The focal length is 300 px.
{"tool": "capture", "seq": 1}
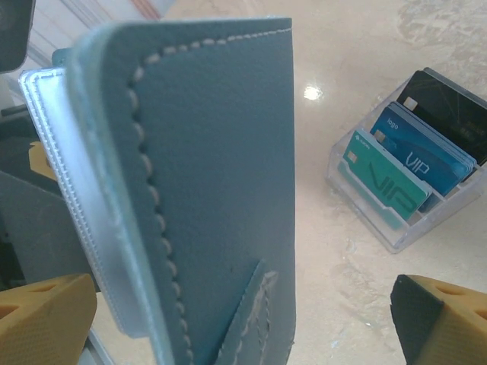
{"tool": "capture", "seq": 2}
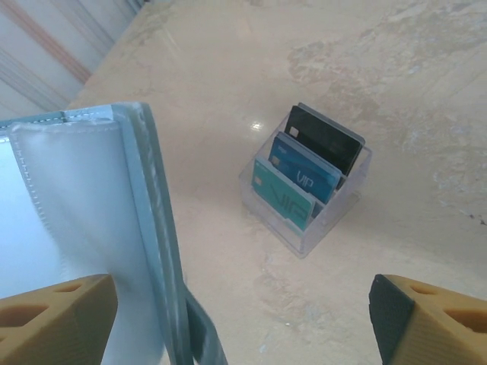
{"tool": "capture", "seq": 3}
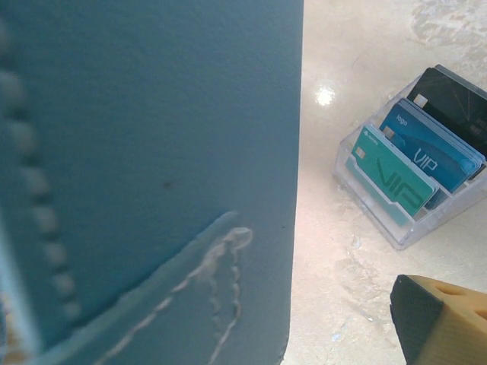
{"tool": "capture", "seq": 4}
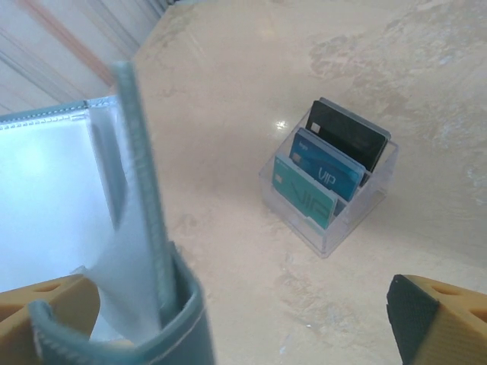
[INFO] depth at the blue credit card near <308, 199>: 30.7 cm
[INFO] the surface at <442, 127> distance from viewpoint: 31.6 cm
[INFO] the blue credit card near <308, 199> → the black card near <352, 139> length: 7.3 cm
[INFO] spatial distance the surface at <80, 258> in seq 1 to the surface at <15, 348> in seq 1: 4.4 cm
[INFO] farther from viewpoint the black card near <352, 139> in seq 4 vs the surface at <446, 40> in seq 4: the surface at <446, 40> in seq 4
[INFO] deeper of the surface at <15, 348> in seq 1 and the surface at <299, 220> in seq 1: the surface at <299, 220> in seq 1
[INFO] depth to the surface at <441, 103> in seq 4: 32.8 cm
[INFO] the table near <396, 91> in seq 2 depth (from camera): 36.8 cm
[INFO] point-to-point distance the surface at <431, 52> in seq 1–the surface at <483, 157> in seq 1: 17.3 cm
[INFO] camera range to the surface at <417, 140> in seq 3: 25.8 cm
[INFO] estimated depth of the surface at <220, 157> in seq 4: 43.5 cm
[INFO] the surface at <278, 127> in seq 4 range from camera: 41.4 cm
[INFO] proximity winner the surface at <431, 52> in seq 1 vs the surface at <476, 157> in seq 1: the surface at <476, 157> in seq 1
